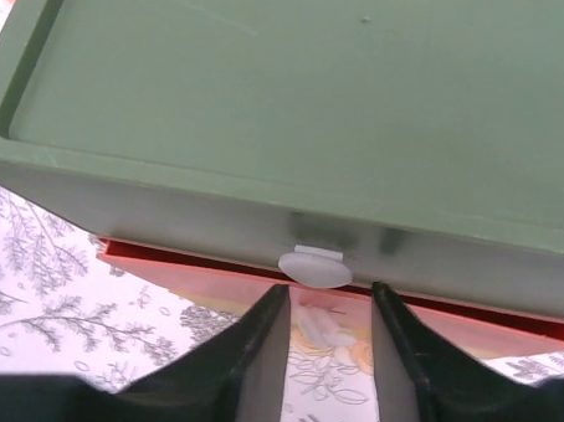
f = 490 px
range to the green drawer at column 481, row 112 from gripper tips - 3 inches
